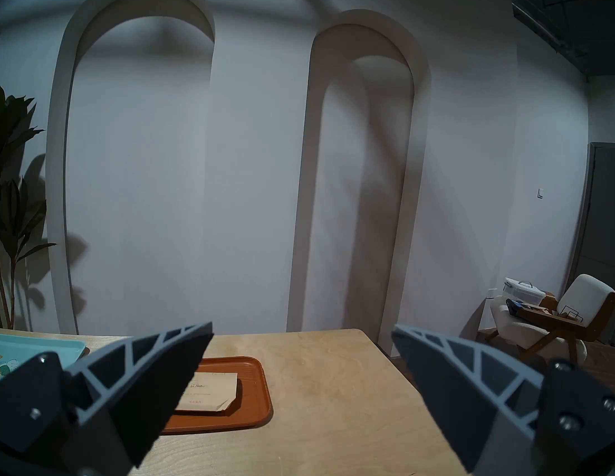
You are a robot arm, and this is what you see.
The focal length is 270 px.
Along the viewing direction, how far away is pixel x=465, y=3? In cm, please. Around 160.6 cm.
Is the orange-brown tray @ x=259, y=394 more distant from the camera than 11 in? Yes.
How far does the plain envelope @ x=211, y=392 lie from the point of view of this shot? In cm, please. Around 40.0 cm.
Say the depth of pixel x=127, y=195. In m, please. Around 1.416 m.
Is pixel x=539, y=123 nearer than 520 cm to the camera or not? Yes.
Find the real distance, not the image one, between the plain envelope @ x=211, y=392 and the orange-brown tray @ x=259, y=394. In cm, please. Around 8.3 cm.
